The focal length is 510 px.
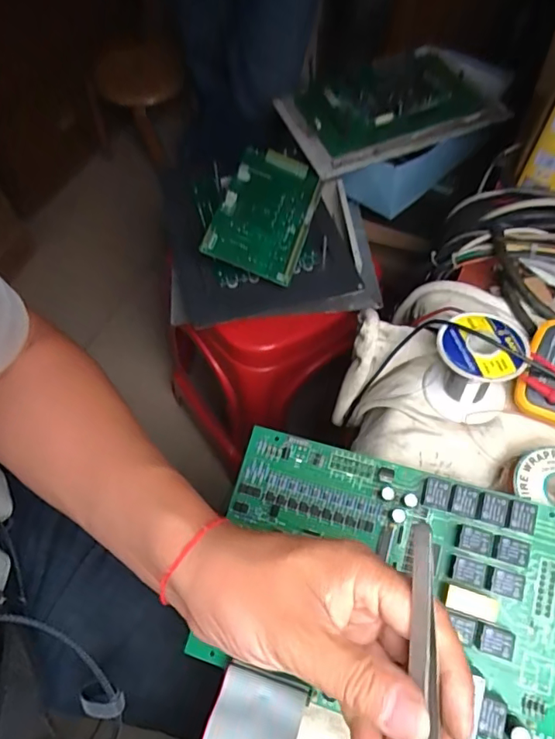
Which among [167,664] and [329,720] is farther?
[167,664]

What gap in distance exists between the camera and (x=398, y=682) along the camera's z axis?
0.211m

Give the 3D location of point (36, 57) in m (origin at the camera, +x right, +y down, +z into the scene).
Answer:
(-0.616, -0.797, 1.297)

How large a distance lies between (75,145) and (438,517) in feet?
4.685

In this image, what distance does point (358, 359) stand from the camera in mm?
473

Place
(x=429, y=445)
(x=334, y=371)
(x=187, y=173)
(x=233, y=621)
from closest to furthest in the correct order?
(x=233, y=621) → (x=429, y=445) → (x=187, y=173) → (x=334, y=371)

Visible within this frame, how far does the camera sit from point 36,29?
1260 mm

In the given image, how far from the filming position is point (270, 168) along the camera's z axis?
2.272ft

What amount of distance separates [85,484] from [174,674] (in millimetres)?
248

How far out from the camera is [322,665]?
0.709ft

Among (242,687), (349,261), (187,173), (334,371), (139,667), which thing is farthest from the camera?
(334,371)

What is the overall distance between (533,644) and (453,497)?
9.7 cm

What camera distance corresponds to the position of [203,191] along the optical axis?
73.6 centimetres

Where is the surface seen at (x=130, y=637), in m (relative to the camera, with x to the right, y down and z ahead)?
(-0.132, 0.241, 0.456)

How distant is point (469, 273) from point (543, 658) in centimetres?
35.0

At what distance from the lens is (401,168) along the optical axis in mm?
726

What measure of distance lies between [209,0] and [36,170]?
661 millimetres

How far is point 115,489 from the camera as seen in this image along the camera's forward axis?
0.947 feet

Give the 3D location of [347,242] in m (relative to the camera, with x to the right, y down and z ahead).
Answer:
(0.097, -0.175, 0.701)

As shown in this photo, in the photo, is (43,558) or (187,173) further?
(187,173)

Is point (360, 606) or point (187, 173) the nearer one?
point (360, 606)

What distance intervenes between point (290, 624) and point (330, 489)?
0.460 ft

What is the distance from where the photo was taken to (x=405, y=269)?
3.013ft
